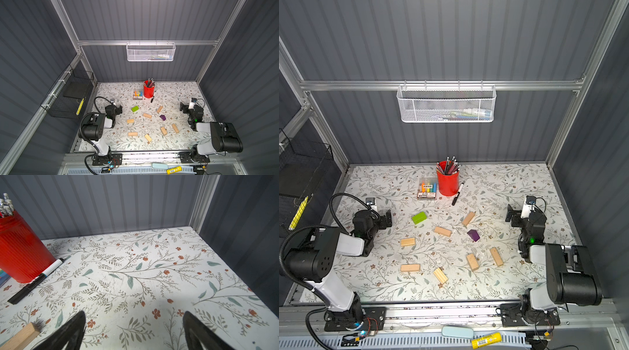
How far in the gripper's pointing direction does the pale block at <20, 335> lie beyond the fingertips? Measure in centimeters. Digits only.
4.0

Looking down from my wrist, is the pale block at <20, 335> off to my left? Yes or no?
Yes.

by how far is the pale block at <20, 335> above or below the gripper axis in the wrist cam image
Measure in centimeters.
down by 10.4

